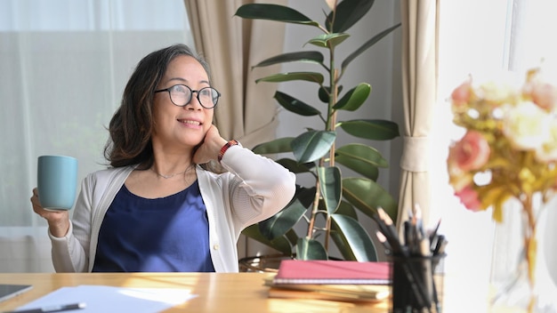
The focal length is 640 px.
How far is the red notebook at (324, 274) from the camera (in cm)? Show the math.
Edges: (277, 271), (389, 273)
Actual size ≈ 21.1 cm
Size in the image = √((389 - 277)² + (273 - 271)²) = 112 px
Depth = focal length × actual size / size in the image = 640 × 21.1 / 112 = 120.6 cm
